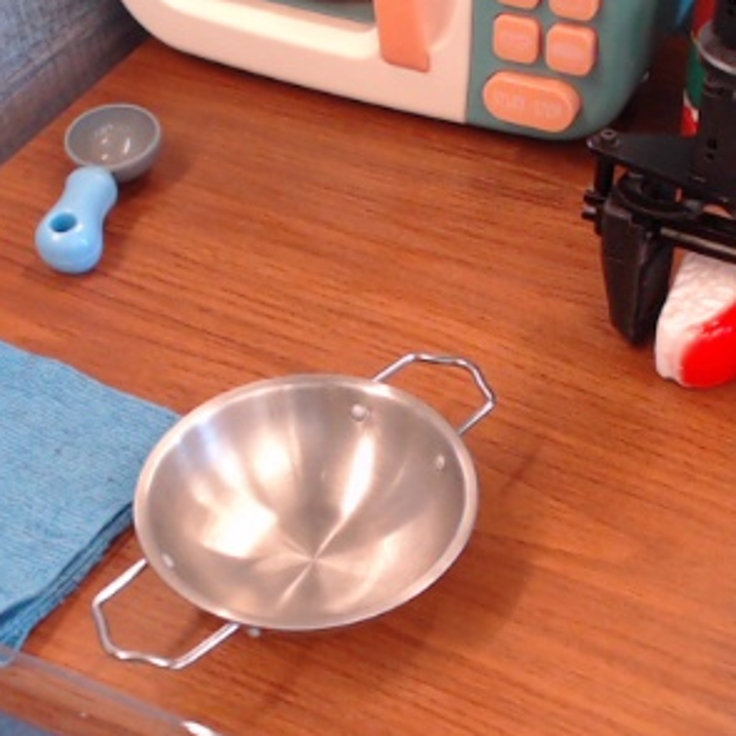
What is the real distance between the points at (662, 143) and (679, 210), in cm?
2.2
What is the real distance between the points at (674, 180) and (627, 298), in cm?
4.7
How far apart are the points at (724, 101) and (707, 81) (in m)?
0.008
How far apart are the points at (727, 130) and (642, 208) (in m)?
0.045
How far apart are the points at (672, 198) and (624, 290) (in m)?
0.034
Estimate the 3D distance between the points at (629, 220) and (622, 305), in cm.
3.3
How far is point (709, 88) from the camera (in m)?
0.450
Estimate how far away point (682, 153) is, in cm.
48.6
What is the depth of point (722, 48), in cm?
44.2
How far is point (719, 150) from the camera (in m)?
0.460
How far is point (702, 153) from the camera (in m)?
0.464
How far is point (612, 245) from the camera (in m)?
0.497
